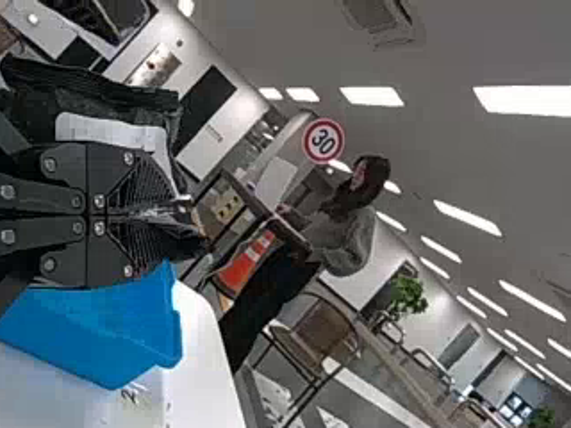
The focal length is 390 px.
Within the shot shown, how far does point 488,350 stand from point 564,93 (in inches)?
212.59

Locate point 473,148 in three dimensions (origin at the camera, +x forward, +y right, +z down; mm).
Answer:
(3545, 1755, -608)

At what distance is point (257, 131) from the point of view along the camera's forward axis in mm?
6643

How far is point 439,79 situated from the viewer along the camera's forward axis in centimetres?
311.9

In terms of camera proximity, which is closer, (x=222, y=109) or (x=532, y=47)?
(x=532, y=47)

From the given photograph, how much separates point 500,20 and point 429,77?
0.954 metres

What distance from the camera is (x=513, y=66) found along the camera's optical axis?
2453 mm

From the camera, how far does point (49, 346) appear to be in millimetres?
373

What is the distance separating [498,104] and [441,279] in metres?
4.791

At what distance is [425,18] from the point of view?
2.692 meters

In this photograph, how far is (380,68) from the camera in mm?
3632

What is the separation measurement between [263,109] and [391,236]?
126.70 inches

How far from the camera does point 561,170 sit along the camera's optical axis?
2886 mm

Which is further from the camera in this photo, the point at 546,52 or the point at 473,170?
the point at 473,170

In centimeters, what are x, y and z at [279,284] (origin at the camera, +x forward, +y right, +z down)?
(198.0, -3.0, 35.9)

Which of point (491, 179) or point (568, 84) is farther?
point (491, 179)

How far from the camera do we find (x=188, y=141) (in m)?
6.491

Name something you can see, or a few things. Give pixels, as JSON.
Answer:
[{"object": "package", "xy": [104, 111]}]
